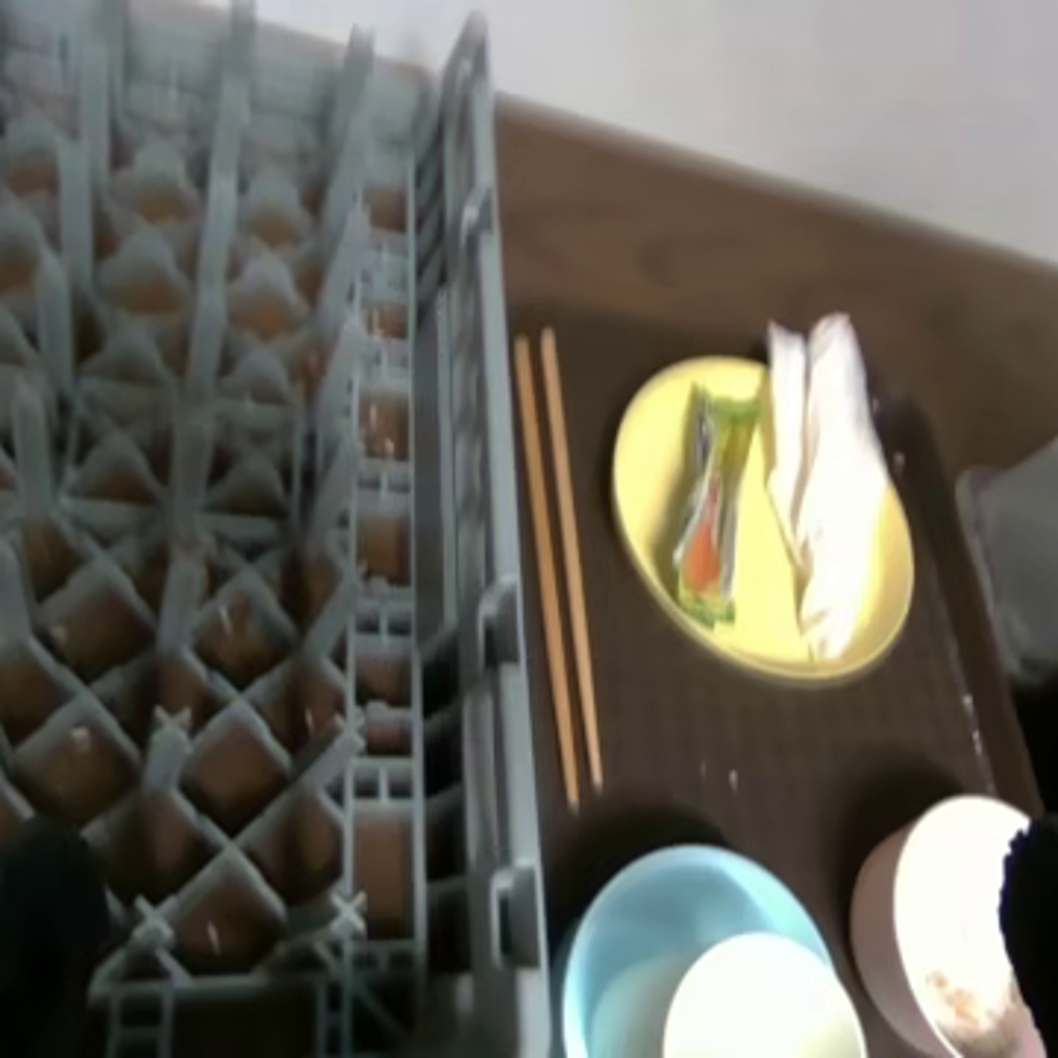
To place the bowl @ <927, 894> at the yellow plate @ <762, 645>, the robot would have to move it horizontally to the left in the image.
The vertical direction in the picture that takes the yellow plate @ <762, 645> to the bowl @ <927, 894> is down.
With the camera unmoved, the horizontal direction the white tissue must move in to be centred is left.
